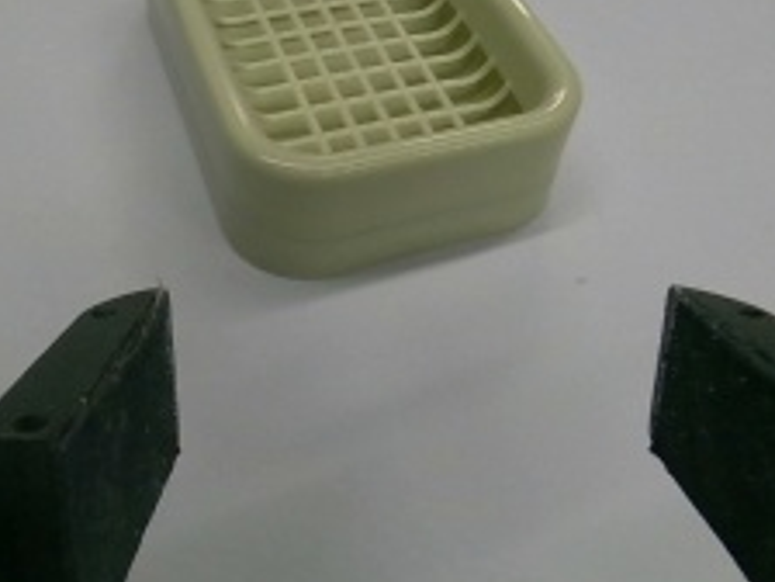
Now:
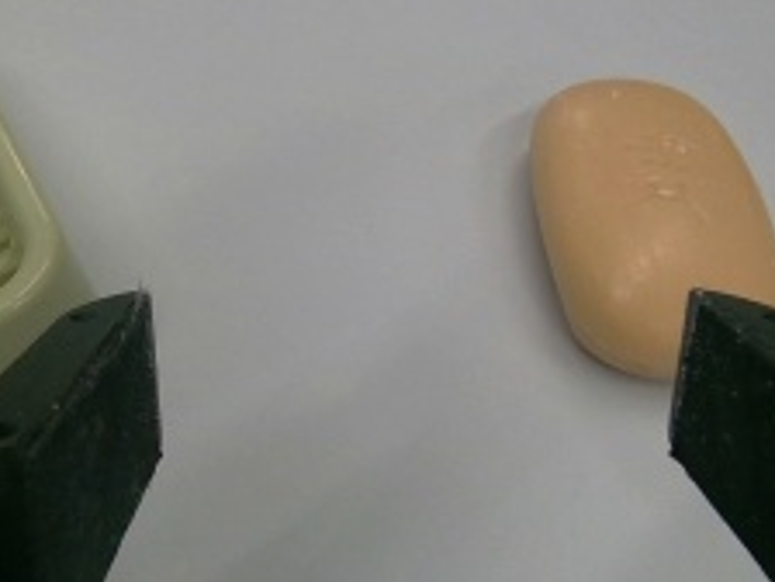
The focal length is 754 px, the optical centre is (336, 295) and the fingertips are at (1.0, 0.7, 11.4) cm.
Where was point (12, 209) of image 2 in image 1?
[518, 51]
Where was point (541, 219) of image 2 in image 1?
out of view
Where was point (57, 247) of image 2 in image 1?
[576, 87]
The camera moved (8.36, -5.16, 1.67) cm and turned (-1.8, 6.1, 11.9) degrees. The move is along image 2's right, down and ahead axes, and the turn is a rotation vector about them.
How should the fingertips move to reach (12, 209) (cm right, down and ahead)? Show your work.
Match in image 1: (518, 51)
Lens distortion: small
Without the rotation = (518, 51) rotated by (1.8, -6.1, -11.9) degrees = (381, 5)
Parallax in x = 381 - 12 = 369 px
Pixels from centre = 381 - 336 = 45 px
Depth = (focal length · move right - pixels from centre · move ahead) / parallax = (754 · 8.36 - 45 · 1.67) / 369 = (6303.44 - 75.15) / 369 = 6228.29 / 369 = 16.9 cm
Right of the camera = (x - centre x) · depth / focal length = (12 - 336) · 16.9 / 754 = -7.3 cm
Down from the camera = (y - centre y) · depth / focal length = (209 - 295) · 16.9 / 754 = -1.9 cm
Offset = (right, down, depth) - fingertips = (-7.3, -1.9, 16.9) - (1.0, 0.7, 11.4) = (-8.3, -2.6, 5.5) cm
Between the fingers? no
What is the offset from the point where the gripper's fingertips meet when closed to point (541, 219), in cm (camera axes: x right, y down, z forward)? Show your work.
Match in image 1: out of view, so can't triangulate
Estimated depth ≈ 19.1 cm
Right of the camera = (x - centre x) · depth / focal length = (541 - 336) · 19.1 / 754 = 5.2 cm
Down from the camera = (y - centre y) · depth / focal length = (219 - 295) · 19.1 / 754 = -1.9 cm
Offset = (right, down, depth) - fingertips = (5.2, -1.9, 19.1) - (1.0, 0.7, 11.4) = (4.2, -2.6, 7.7) cm
Between the fingers? no
